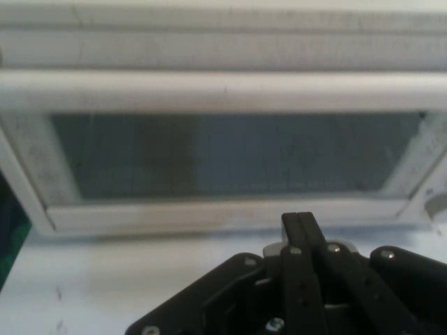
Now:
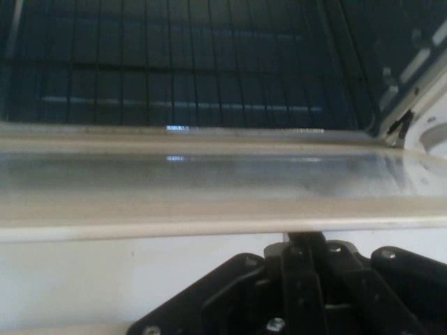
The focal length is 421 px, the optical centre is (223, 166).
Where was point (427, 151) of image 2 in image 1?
[431, 217]
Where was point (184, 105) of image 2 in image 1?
[221, 188]
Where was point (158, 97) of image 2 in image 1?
[199, 183]
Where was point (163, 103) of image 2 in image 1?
[203, 188]
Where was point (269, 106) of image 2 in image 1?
[292, 184]
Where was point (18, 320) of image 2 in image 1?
out of view
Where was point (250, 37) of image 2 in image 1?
[274, 126]
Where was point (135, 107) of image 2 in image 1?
[181, 193]
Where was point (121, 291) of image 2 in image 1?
out of view
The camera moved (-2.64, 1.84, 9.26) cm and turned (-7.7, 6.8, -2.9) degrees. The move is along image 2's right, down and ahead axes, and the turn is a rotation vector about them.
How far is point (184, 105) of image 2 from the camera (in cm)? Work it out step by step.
Match in image 1: (221, 188)
Lens distortion: small
Corrected for the turn = (221, 188) rotated by (7.7, -6.8, 2.9) degrees = (171, 130)
Shift in y = 130 - 105 = 25 px
Pixels from centre = 130 - 166 = -36 px
Depth = (focal length * move down - pixels from centre * move ahead) / shift = (421 * 1.84 - (-36) * 9.26) / 25 = (774.64 - (-333.36)) / 25 = 1108 / 25 = 44.3 cm
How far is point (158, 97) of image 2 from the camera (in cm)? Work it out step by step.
Match in image 1: (199, 183)
Lens distortion: small
Corrected for the turn = (199, 183) rotated by (7.7, -6.8, 2.9) degrees = (149, 124)
Shift in y = 124 - 97 = 27 px
Pixels from centre = 124 - 166 = -42 px
Depth = (focal length * move down - pixels from centre * move ahead) / shift = (421 * 1.84 - (-42) * 9.26) / 27 = (774.64 - (-388.92)) / 27 = 1163.56 / 27 = 43.1 cm
